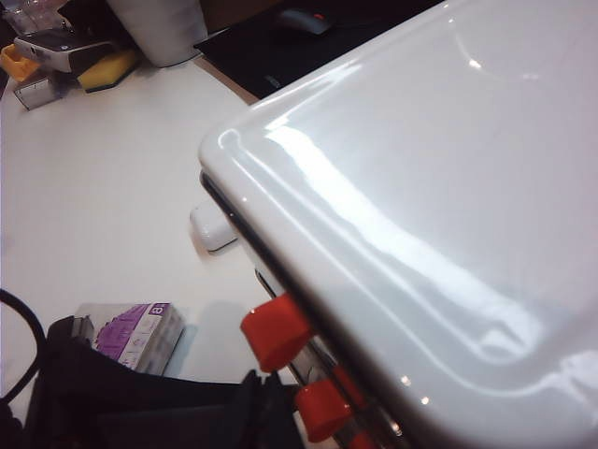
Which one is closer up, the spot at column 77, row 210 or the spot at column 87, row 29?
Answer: the spot at column 77, row 210
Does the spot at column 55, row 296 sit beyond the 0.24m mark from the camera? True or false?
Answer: true
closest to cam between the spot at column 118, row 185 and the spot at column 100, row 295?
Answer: the spot at column 100, row 295
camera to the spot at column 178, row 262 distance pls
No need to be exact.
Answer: 0.35m
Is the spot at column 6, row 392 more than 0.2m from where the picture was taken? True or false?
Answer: true
